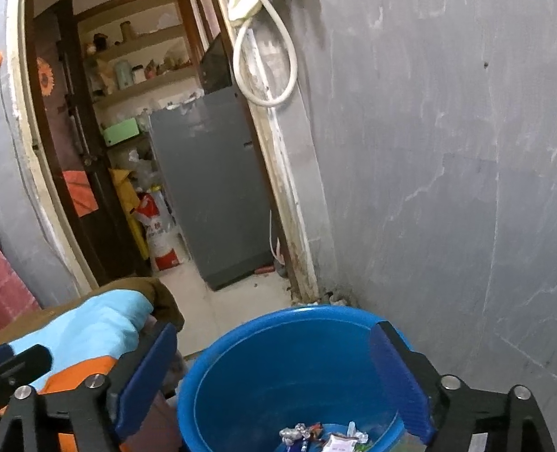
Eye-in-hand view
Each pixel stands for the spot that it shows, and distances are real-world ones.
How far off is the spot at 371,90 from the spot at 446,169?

9.0 in

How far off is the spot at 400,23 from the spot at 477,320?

21.8 in

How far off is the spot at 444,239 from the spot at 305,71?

22.6 in

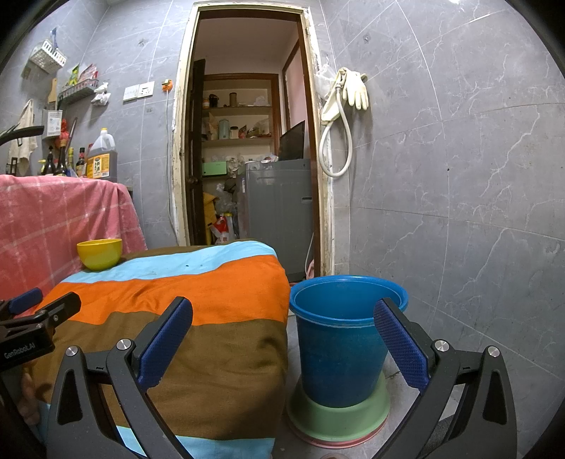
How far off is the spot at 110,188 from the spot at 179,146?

15.3 in

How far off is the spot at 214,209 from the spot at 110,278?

62.1 in

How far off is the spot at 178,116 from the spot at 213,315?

37.9 in

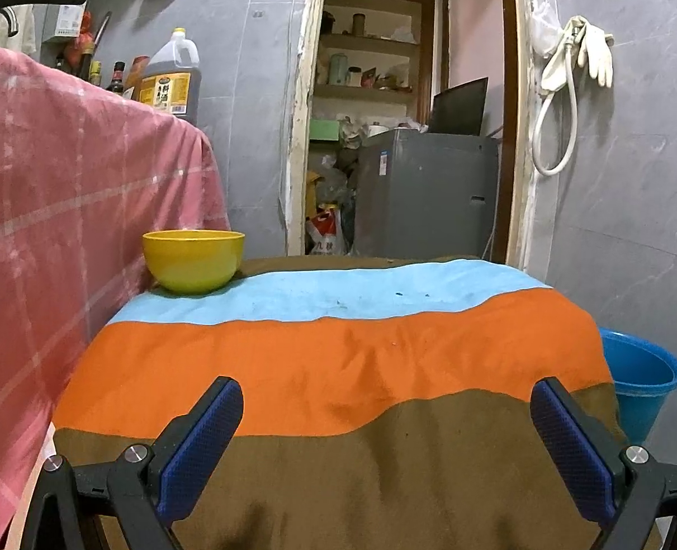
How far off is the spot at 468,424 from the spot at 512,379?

3.2 in

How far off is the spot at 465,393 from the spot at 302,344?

5.2 in

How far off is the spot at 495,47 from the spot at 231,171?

53.7 in

